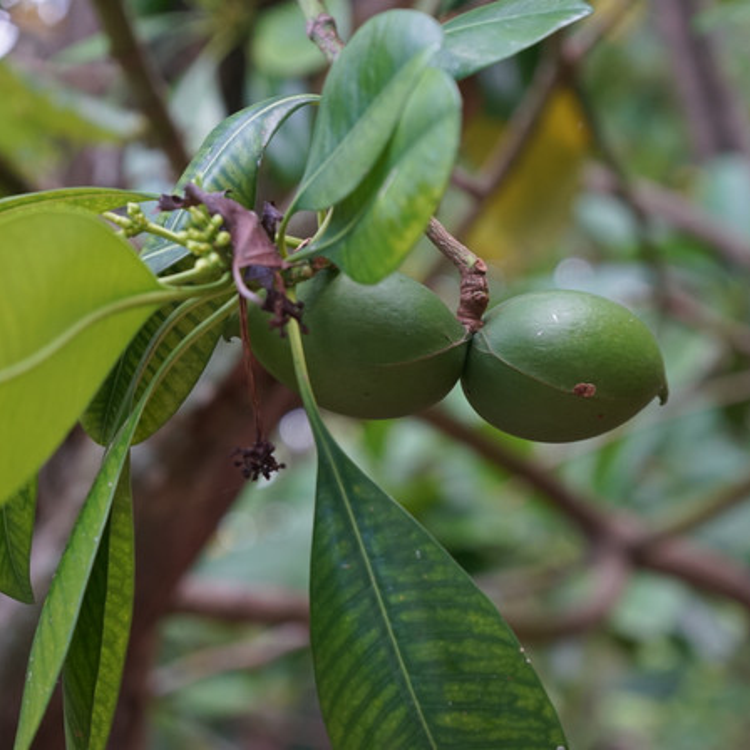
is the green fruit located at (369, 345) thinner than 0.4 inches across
no
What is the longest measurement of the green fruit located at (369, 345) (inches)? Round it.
2 inches
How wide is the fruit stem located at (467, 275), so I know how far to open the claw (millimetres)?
6 millimetres
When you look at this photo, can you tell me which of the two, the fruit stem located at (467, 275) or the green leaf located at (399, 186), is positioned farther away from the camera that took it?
the fruit stem
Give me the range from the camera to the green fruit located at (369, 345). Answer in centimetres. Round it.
34 centimetres
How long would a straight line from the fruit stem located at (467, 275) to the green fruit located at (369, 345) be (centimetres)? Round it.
3 centimetres
